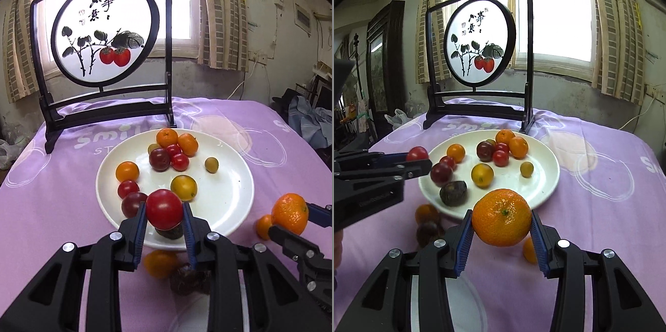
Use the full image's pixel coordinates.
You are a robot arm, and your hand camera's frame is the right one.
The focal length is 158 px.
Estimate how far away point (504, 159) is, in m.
0.299
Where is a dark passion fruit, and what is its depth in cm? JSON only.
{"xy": [454, 193], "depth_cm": 22.5}
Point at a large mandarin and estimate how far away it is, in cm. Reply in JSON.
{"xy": [501, 217], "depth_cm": 9.9}
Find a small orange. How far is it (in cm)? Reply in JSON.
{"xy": [426, 213], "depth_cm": 19.6}
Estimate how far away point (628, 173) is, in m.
0.277
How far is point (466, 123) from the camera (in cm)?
47.7
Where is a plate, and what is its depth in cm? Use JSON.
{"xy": [542, 184], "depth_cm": 26.3}
